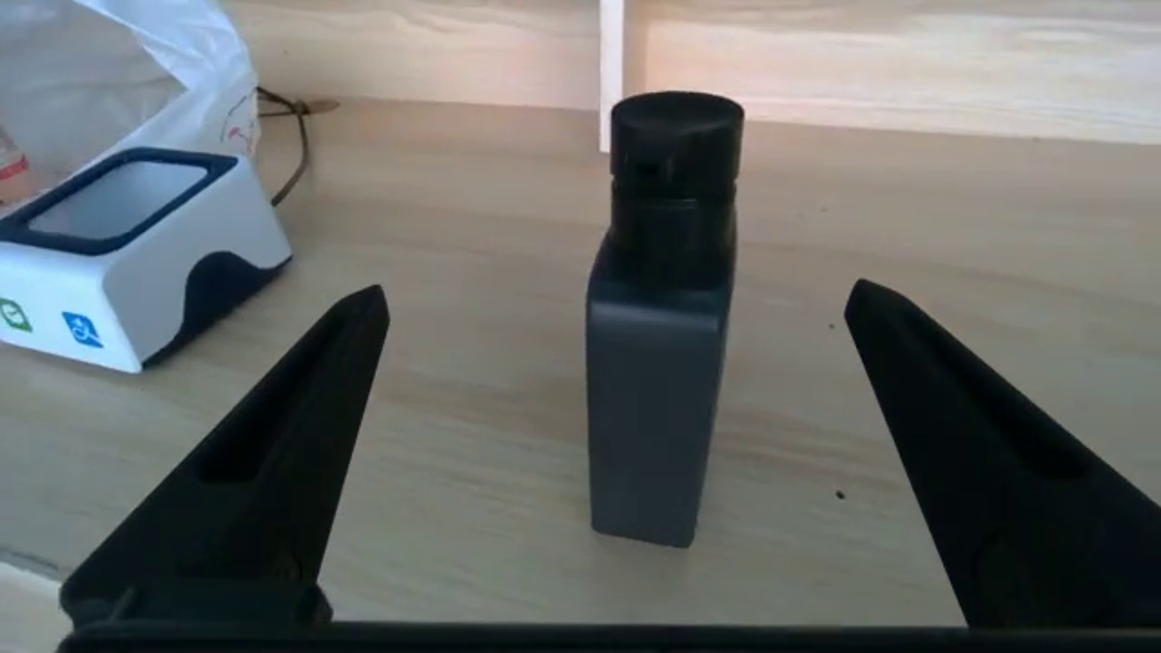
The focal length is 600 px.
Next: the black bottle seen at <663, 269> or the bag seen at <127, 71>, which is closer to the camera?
the black bottle

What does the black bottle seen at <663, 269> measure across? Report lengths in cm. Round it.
about 3 cm

